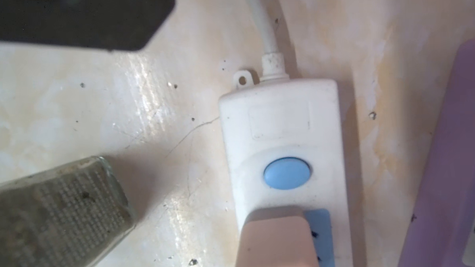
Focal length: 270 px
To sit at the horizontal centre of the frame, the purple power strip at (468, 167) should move left.
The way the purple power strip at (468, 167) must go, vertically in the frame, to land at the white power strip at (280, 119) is up.
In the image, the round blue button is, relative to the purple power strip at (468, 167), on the left.
